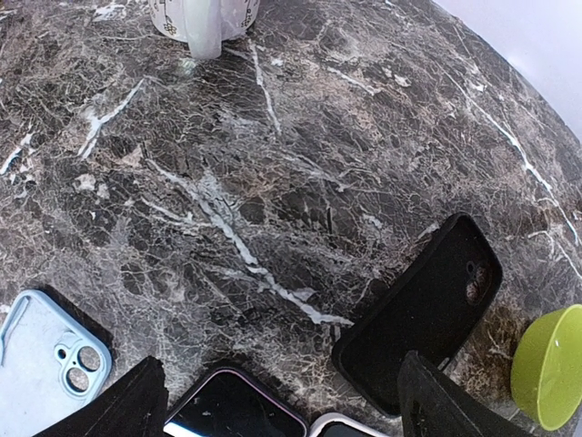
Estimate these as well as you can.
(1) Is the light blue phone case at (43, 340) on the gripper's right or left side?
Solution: left
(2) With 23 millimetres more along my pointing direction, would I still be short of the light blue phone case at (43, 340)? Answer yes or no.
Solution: yes
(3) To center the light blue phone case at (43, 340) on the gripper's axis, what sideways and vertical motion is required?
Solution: 150 millimetres left / 44 millimetres down
